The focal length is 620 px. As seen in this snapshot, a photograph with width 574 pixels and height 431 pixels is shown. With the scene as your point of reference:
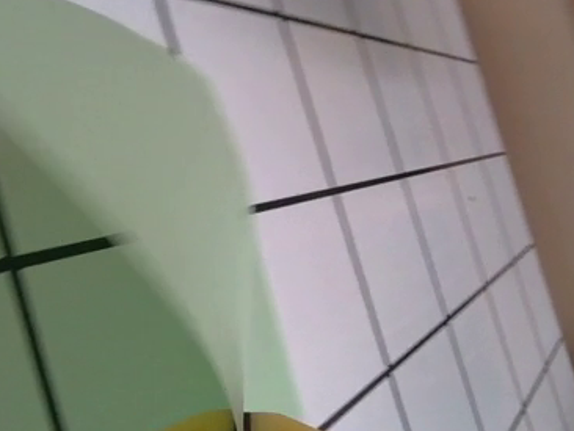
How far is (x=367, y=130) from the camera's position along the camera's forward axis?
1.296ft

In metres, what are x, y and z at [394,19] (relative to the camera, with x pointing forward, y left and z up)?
(0.495, -0.083, 0.154)

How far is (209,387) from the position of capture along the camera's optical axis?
22.0cm

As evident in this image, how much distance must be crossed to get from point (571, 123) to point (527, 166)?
0.209ft

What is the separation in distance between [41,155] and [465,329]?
1.111 feet

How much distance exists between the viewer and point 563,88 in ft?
2.289

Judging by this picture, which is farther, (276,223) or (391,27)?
(391,27)

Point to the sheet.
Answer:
(96, 137)

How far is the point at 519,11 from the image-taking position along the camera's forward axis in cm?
70.9

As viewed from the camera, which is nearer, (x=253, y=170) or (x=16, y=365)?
(x=16, y=365)

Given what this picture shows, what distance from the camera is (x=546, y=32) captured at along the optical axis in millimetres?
699

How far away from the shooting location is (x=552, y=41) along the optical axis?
697 mm

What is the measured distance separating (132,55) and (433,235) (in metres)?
0.272

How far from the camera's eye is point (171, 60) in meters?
0.246

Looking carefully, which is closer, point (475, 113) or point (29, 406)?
point (29, 406)

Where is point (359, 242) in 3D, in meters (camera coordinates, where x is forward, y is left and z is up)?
(0.346, -0.039, -0.015)

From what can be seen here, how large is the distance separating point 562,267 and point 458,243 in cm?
30.1

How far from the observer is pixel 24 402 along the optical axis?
6.33 inches
